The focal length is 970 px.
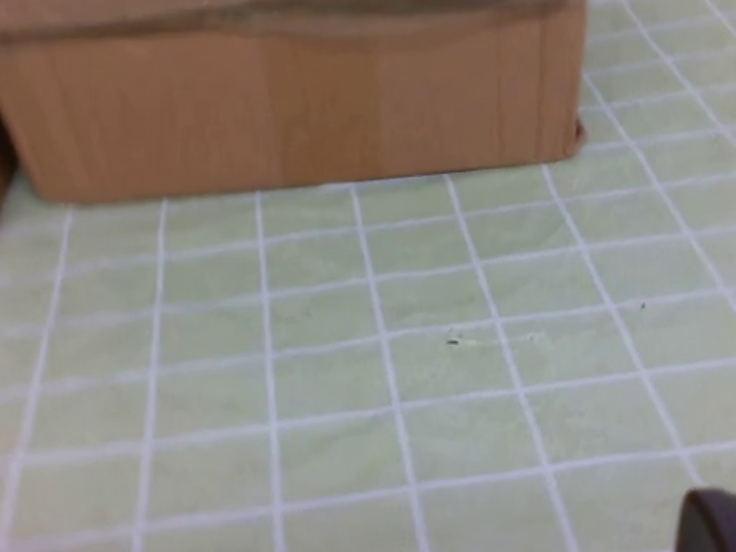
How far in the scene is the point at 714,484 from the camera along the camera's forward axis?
13.13 inches

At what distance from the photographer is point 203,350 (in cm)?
40.6

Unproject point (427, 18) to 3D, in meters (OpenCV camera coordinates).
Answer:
(0.026, -0.114, 0.432)

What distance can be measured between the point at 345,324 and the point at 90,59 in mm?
169

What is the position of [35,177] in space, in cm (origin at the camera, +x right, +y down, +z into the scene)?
(-16.6, -4.9, 48.6)

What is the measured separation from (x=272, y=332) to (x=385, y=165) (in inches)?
4.82

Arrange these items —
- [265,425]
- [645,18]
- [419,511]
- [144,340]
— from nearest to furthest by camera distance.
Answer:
[419,511]
[265,425]
[144,340]
[645,18]

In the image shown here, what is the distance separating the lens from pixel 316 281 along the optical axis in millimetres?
436

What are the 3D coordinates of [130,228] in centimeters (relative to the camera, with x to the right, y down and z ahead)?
(-11.8, -2.3, 48.1)

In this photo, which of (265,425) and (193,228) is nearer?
(265,425)

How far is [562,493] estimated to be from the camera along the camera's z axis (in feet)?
1.096

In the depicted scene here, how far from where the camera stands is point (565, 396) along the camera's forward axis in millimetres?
369

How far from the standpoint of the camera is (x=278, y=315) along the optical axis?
419 mm

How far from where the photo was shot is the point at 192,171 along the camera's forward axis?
486 mm

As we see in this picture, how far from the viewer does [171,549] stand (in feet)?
1.073

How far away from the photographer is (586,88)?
1.812 feet

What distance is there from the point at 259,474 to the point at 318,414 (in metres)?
0.035

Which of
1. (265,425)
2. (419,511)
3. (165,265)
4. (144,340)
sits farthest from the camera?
(165,265)

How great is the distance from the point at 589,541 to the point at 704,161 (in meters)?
0.239

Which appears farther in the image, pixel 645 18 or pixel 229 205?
pixel 645 18

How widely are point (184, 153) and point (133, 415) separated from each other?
0.501 feet

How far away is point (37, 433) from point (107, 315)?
7.1 cm
